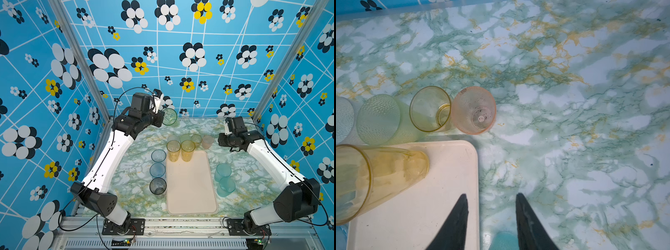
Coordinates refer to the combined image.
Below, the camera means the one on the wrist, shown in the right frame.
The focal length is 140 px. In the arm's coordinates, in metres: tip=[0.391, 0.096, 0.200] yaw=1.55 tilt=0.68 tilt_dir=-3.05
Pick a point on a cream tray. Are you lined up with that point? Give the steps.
Cream tray: at (418, 206)
Where the gripper would land if it went straight down: (497, 170)
Gap right in the image ≈ -0.161 m
Gap up in the image ≈ -0.068 m
Image right, in the arm's axes = (cos(yaw), sin(yaw)) = (cos(1.55), sin(1.55)) = (0.021, 1.000)
Image up, in the arm's axes = (-sin(yaw), cos(yaw)) = (-1.000, 0.021)
Move = gap right × image right + gap up × image up = -0.161 × (0.021, 1.000) + (-0.068) × (-1.000, 0.021) = (0.065, -0.162) m
Goal = tip + move = (0.391, 0.096) + (0.065, -0.162) = (0.456, -0.066) m
Length of the move = √(0.065² + (-0.162)²) = 0.175 m
Lined up (within 0.02 m)? 0.175 ≥ 0.02, so no
